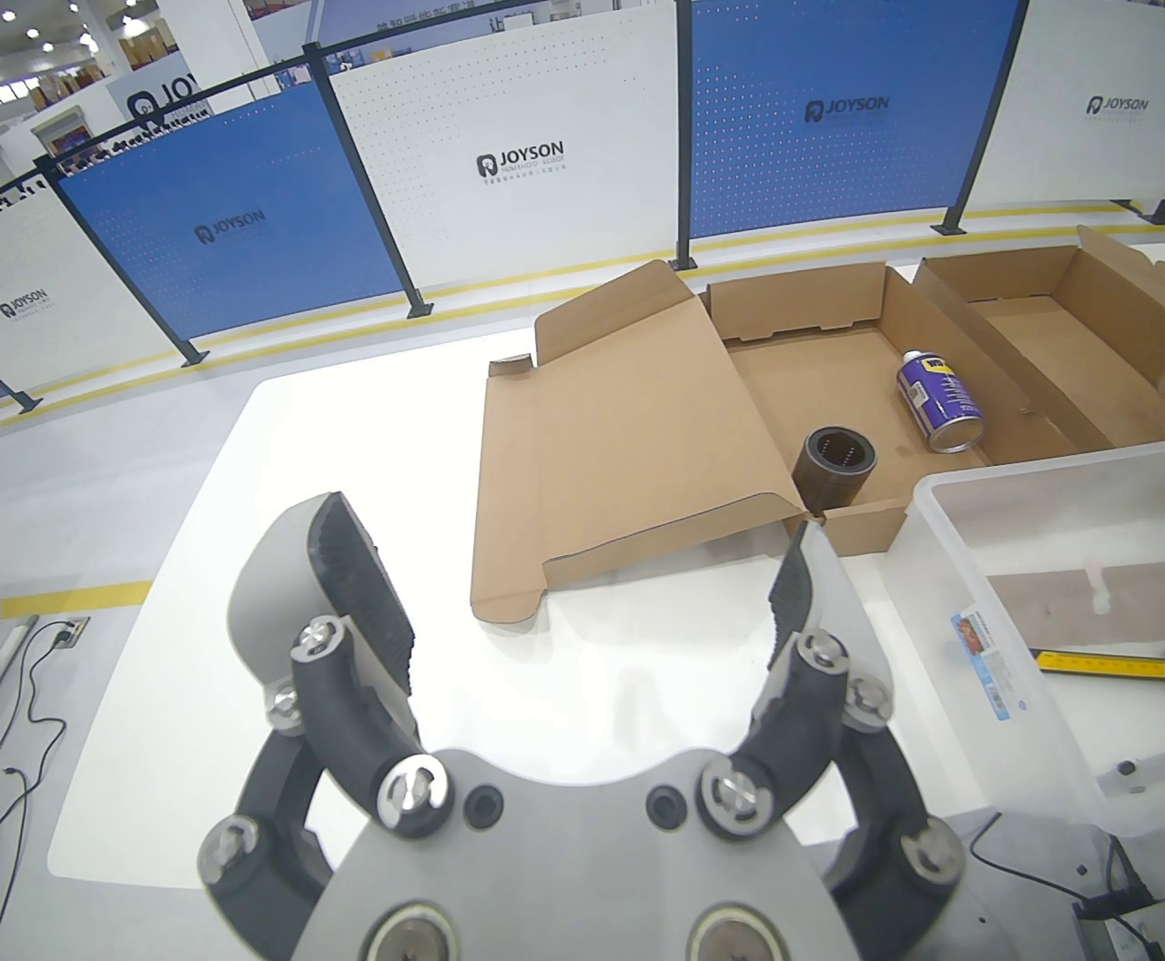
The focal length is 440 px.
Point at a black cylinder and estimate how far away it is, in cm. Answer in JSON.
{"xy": [835, 461], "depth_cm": 34.0}
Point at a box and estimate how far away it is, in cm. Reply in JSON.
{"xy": [1001, 545], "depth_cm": 32.7}
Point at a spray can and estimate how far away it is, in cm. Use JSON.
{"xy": [948, 419], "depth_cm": 36.2}
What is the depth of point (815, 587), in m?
0.10
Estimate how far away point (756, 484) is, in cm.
32.5
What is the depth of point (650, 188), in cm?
204.7
